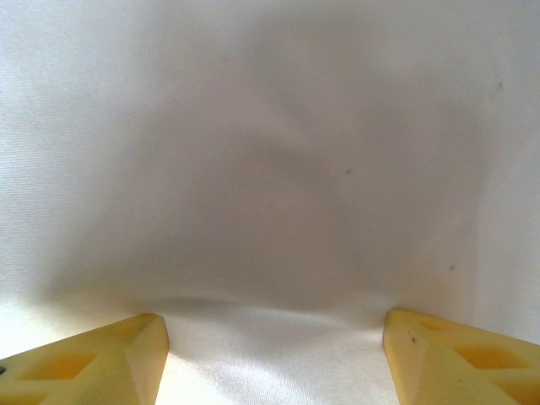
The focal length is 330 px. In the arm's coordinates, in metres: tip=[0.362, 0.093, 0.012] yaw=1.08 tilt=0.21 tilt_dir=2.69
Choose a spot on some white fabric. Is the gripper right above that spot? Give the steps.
White fabric: at (267, 173)
Going straight down, the gripper lands at: (276, 324)
Offset right in the image ≈ -0.001 m
Offset up in the image ≈ 0.045 m
Image right, in the arm's axes = (cos(yaw), sin(yaw)) = (cos(1.08), sin(1.08)) = (0.471, 0.882)
Image up, in the arm's axes = (-sin(yaw), cos(yaw)) = (-0.882, 0.471)
Move = offset right * image right + offset up * image up = -0.001 * (0.471, 0.882) + 0.045 * (-0.882, 0.471) = (-0.040, 0.020) m
New position = tip + move = (0.362, 0.093) + (-0.040, 0.020) = (0.322, 0.113) m
Distance to move = sqrt((-0.040)^2 + 0.020^2) = 0.045 m
Lined up (within 0.02 m)? 0.045 >= 0.02, so no
